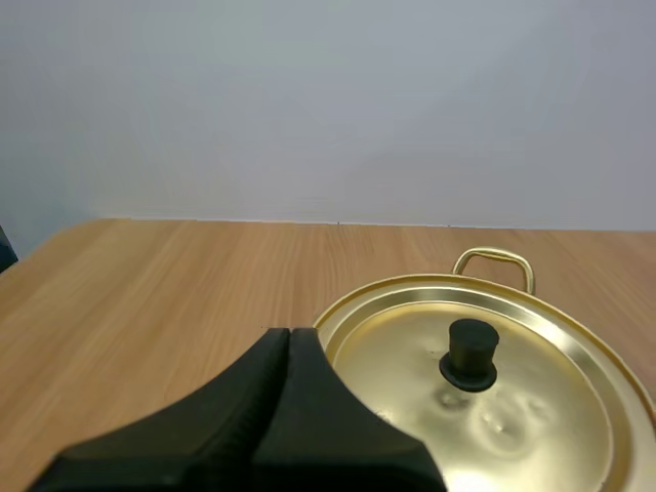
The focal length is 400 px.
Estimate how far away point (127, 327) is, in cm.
33.6
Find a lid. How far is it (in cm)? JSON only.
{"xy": [518, 400], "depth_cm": 19.8}
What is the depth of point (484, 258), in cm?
43.5
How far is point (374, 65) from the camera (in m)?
0.411
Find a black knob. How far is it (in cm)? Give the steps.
Location: (467, 368)
Edge pixels: (467, 390), (471, 319)
Apparent size = √((471 − 467)² + (390 − 319)²) = 71 px
Physical size ≈ 3.5 cm
Distance = focal length × physical size / apparent size = 400 × 3.5 / 71 = 19.7 cm
